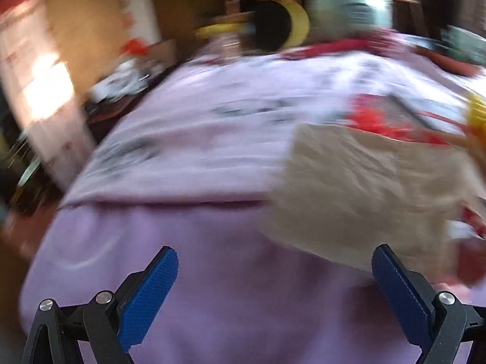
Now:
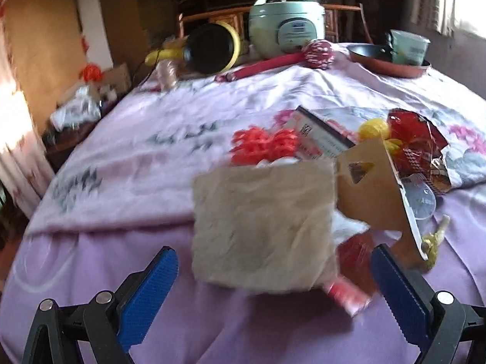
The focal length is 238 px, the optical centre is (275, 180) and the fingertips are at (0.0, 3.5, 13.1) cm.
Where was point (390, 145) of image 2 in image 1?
[474, 141]
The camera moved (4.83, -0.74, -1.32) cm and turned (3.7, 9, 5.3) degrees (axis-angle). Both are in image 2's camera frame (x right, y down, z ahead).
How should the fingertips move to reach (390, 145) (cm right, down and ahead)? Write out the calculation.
Same point in image 1: (474, 141)
Lens distortion: too large to triangulate
Depth ~ 21.4 cm
Right of the camera ~ 11.4 cm
Down from the camera ~ -3.5 cm
From the fingertips = (right, down, depth) - fingertips = (11.4, -3.5, 21.4) - (0.0, 3.5, 13.1) = (11.4, -7.0, 8.3) cm
If I closed now, would that point be between the fingertips? no
